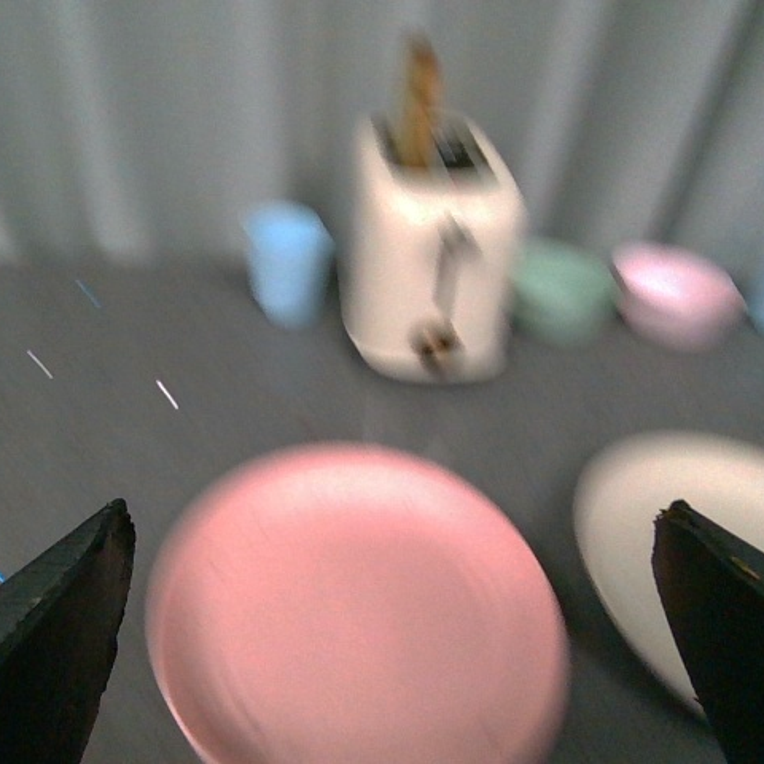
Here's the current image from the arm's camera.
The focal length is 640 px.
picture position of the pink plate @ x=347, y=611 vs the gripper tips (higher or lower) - Lower.
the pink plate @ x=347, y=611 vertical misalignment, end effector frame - Down 0.228 m.
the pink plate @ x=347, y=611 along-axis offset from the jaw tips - 0.180 m.
